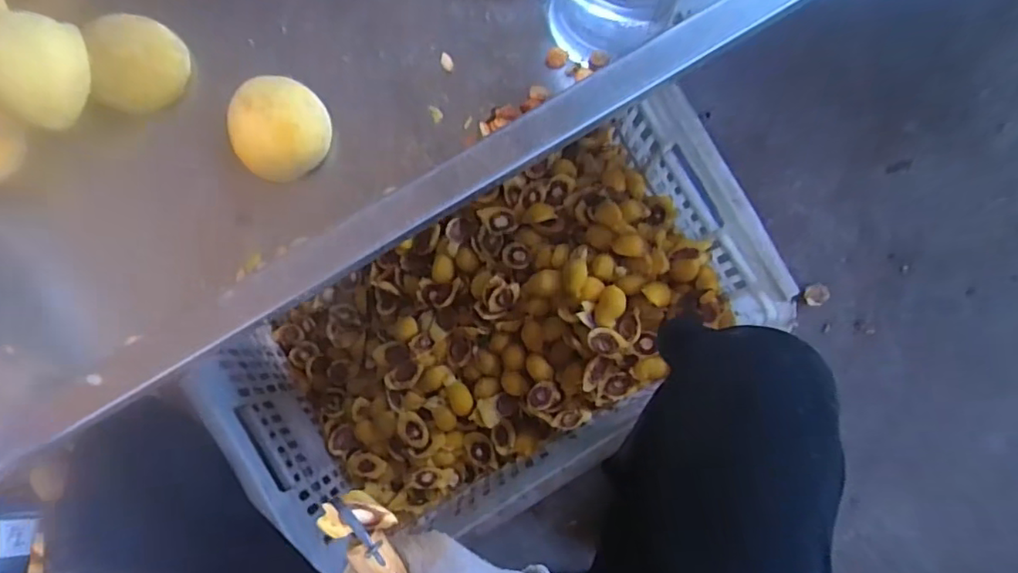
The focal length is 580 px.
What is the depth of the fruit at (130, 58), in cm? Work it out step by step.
Edges: (89, 64), (192, 64)
Actual span: about 6.9 cm
Span in pixels = 192 - 89 = 103 px
Distance from the camera = focal length * actual span / span in pixels = 580 * 6.9 / 103 = 38.9 cm
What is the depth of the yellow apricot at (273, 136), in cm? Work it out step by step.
Edges: (280, 75), (280, 183)
Actual span: about 7.2 cm
Span in pixels = 183 - 75 = 108 px
Distance from the camera = focal length * actual span / span in pixels = 580 * 7.2 / 108 = 38.7 cm
